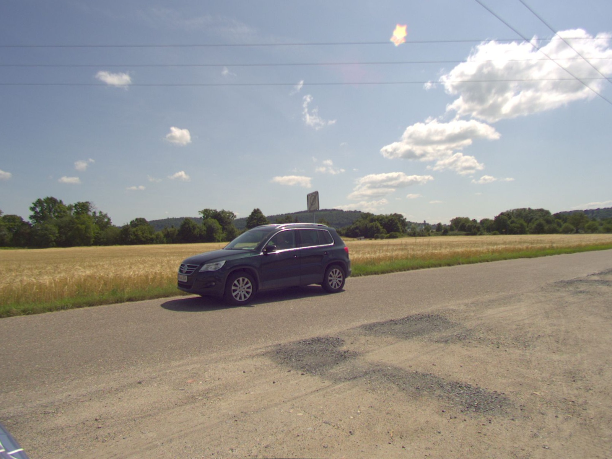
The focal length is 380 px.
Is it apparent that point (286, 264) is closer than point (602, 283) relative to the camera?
Yes

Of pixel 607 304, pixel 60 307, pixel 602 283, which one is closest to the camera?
pixel 60 307

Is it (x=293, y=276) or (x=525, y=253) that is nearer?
(x=293, y=276)

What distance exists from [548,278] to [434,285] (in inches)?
175

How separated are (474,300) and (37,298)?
1000cm

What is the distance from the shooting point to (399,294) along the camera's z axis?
911 centimetres

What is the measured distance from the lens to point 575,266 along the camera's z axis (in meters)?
16.5

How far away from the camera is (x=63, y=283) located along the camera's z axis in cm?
896

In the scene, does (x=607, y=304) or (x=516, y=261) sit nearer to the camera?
(x=607, y=304)

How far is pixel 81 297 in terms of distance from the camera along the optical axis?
9.05m

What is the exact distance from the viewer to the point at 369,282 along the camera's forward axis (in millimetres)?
11521

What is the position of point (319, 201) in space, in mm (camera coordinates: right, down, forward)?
(459, -950, 13363)

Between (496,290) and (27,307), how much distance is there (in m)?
10.6

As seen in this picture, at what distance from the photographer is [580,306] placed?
775 centimetres

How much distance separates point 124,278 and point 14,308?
115 inches

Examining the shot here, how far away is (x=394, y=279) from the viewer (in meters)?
12.4

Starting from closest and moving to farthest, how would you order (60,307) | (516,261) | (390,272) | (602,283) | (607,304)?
(60,307)
(607,304)
(602,283)
(390,272)
(516,261)

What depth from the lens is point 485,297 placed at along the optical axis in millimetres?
8926

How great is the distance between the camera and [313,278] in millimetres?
8781

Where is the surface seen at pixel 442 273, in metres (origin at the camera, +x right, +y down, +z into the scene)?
(4.82, 1.53, 13.81)

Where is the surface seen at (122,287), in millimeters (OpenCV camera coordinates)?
(-4881, 1495, 9951)

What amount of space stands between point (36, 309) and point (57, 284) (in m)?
1.79

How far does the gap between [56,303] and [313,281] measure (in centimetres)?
545
